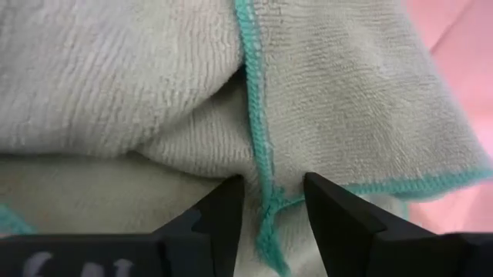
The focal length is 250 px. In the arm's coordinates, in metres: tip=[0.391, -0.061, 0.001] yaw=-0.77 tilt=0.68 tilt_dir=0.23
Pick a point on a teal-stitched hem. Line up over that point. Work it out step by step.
Teal-stitched hem: pixel (265, 204)
Where the gripper would land: (271, 184)
Offset right in the image ~ -0.006 m
Offset up in the image ~ -0.008 m
Image right, in the arm's axes = (cos(yaw), sin(yaw)) = (cos(-0.77), sin(-0.77)) = (0.718, -0.696)
Image up, in the arm's axes = (-sin(yaw), cos(yaw)) = (0.696, 0.718)
Move = offset right * image right + offset up * image up = -0.006 * (0.718, -0.696) + (-0.008) * (0.696, 0.718) = (-0.010, -0.002) m
Goal = tip + move = (0.391, -0.061) + (-0.010, -0.002) = (0.381, -0.063) m
Length of the move = sqrt((-0.010)**2 + (-0.002)**2) = 0.010 m
Lined up to begin with (within 0.02 m)? 0.010 < 0.02, so yes
